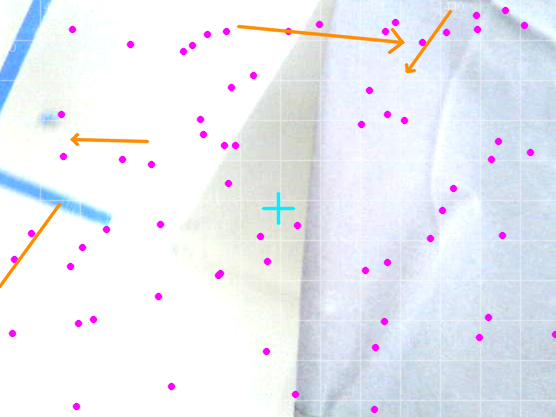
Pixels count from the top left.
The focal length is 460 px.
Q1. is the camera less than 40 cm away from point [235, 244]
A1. yes

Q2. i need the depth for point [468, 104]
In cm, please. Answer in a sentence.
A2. The distance between the camera and point [468, 104] comes out to 30.1 cm.

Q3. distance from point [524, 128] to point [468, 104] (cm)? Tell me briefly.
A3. From point [524, 128] to point [468, 104] it is 4.1 cm.

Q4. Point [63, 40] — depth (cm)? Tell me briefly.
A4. The range from the camera to point [63, 40] is 28.9 cm.

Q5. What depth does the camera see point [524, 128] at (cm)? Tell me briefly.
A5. Looking through the camera, point [524, 128] is about 30.3 cm away.

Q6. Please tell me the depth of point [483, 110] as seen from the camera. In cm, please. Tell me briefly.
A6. The camera sees point [483, 110] at a depth of 30.1 cm.

